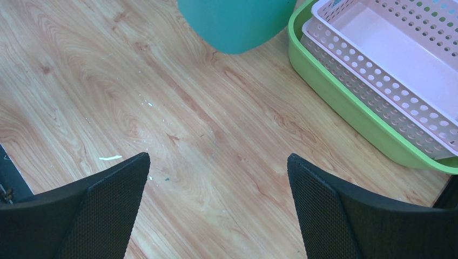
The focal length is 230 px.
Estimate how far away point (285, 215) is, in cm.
34.7
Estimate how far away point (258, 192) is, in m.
0.356
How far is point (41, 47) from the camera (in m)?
0.422
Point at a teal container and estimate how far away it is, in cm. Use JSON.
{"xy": [236, 24], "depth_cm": 38.5}
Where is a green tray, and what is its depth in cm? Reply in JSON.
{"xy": [372, 128], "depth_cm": 35.0}
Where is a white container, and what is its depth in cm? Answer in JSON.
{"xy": [415, 133], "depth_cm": 33.1}
